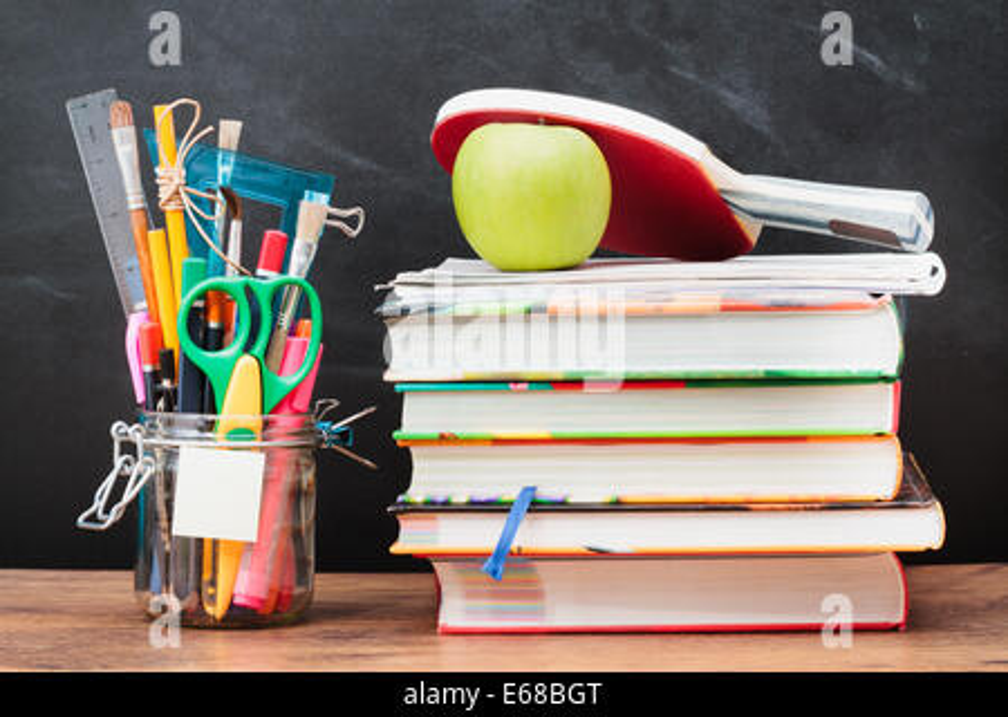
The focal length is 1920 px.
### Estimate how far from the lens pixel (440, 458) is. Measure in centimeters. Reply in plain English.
It's about 90.4 centimeters away.

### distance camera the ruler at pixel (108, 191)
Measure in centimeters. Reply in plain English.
Somewhere near 99.6 centimeters.

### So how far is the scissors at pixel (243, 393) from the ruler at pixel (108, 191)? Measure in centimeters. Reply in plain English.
15.0 centimeters or so.

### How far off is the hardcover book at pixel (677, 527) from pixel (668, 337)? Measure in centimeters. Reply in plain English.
Somewhere around 8.9 centimeters.

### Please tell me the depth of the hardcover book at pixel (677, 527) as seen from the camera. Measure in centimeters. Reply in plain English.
89.5 centimeters from the camera.

